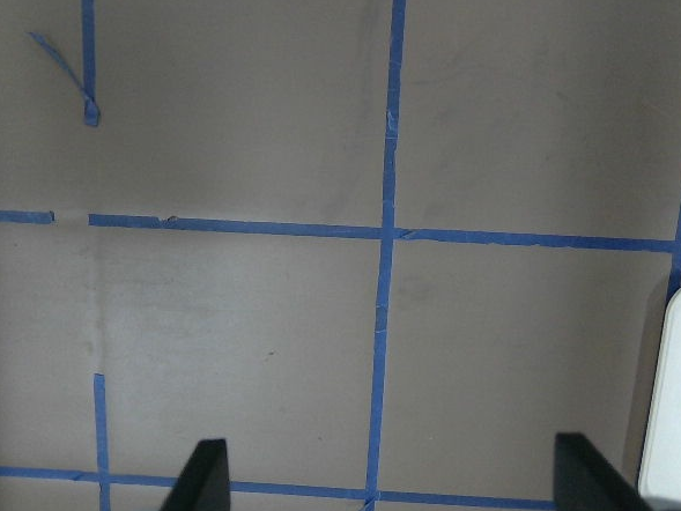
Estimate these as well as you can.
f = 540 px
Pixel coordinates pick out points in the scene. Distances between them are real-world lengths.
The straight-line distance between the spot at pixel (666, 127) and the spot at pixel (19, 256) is 541 mm.
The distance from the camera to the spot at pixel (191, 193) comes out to 444 mm.
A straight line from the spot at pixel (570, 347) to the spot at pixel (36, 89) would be 488 mm long.
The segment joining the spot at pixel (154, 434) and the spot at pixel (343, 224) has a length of 256 mm.
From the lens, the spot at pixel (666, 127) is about 416 mm away.
